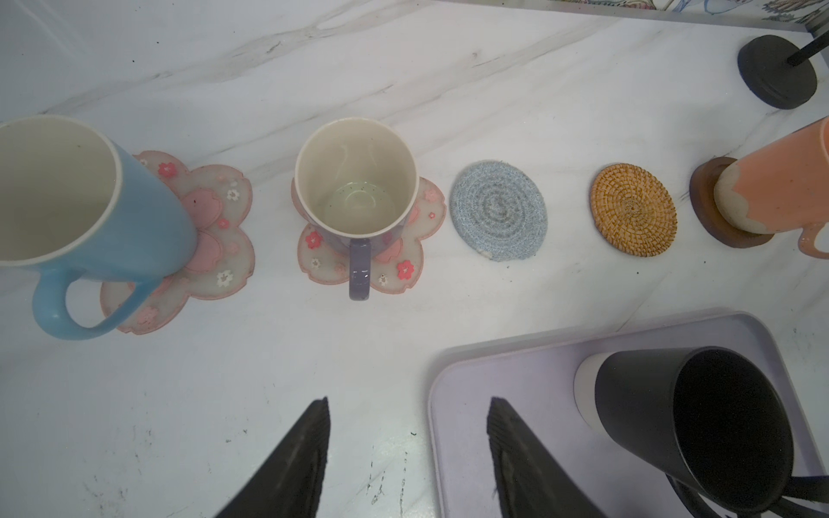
Along the approach direction, how far must the gripper still advance to reach the light blue cup at <147, 215> in mm? -> About 113 mm, forward only.
Along the approach direction, how far must the gripper still advance to reach the purple-grey cup at <354, 179> in mm? -> About 219 mm, forward only.
Along the approach direction, how far must the gripper still advance to reach the dark brown coaster at <704, 197> in mm? -> About 275 mm, forward only.
Along the approach direction, how far must the gripper still advance to reach the pink flower coaster at <215, 215> in mm? -> About 192 mm, forward only.
Along the approach direction, how far must the gripper still advance to reach the grey ringed coaster at <498, 211> in mm? -> About 230 mm, forward only.
What is the two-direction offset between the gripper axis and the purple-grey cup at <354, 179> in mm? -> Just 54 mm left and 19 mm up.
Sideways move to line up with the light blue cup at <147, 215>, please. Report lengths in mm. -> Approximately 167 mm left.
Which side would I find the dark brown coaster at <704, 197> on relative to my fingers, left or right? -> Right!
